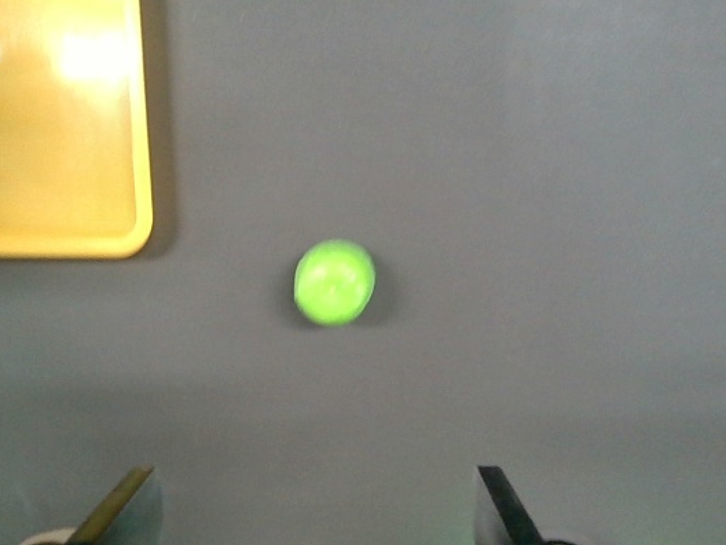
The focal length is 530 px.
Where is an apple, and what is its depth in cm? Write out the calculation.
Position in the image: (336, 281)
Endpoints: (334, 240), (334, 325)
Apparent size = 325 - 240 = 85 px
Physical size ≈ 7.9 cm
Depth = focal length * physical size / apparent size = 530 * 7.9 / 85 = 49.3 cm
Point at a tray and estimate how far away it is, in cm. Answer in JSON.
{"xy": [8, 117], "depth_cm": 49.5}
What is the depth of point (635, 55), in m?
0.475
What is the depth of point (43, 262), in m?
0.525
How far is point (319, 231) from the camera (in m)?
0.514
